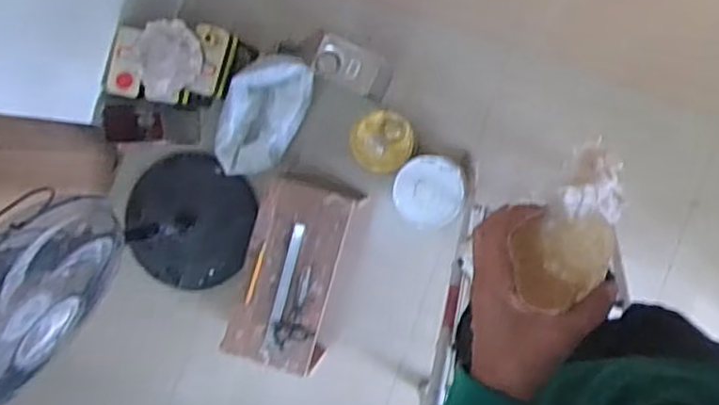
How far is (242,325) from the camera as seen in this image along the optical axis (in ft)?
6.007

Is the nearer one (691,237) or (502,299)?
(502,299)

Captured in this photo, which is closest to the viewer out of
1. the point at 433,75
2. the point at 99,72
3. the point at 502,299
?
the point at 502,299

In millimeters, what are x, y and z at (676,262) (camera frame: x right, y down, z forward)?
(880, 167, 1809)

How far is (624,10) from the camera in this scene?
1684 millimetres

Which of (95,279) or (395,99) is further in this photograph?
(395,99)

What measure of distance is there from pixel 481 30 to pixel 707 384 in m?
1.408

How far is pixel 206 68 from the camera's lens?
68.16 inches

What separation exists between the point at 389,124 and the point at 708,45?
2.799 ft

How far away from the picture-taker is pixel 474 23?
1851mm

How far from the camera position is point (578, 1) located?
1.706 metres

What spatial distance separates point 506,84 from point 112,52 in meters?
1.059

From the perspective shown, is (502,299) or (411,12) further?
(411,12)

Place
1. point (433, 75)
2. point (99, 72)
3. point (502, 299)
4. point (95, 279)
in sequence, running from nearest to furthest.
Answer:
point (502, 299) < point (95, 279) < point (99, 72) < point (433, 75)

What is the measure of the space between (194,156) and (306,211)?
427 millimetres

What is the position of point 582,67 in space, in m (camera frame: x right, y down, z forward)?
(0.604, -0.366, 1.763)

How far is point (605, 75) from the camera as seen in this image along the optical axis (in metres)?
1.753

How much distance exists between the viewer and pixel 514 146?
186.7 centimetres

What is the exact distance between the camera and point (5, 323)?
1138 mm

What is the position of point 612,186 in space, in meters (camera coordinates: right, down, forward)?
(0.216, -0.014, 0.556)

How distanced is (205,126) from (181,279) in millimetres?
486

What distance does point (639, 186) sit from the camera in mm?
1783

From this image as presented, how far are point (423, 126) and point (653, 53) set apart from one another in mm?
662
